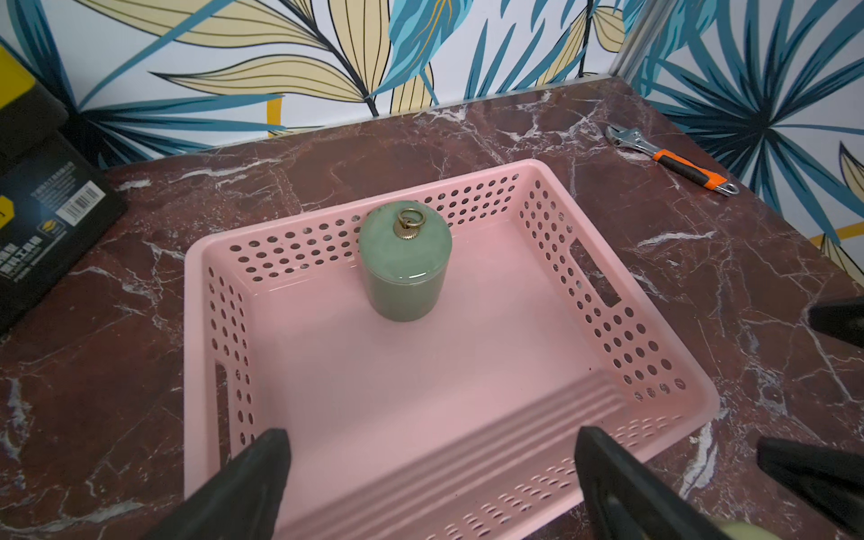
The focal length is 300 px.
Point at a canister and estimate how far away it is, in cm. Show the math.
Pixel: (404, 267)
Opposite edges: (361, 266), (450, 255)
Span in pixels = √((450 − 361)² + (266 − 255)²) = 90 px
Real span ≈ 7.4 cm
Distance from the camera = focal length × real span ÷ span in pixels = 300 × 7.4 ÷ 90 = 24.7 cm
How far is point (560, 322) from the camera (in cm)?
32.4
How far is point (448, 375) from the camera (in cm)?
28.7
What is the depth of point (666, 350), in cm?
23.9
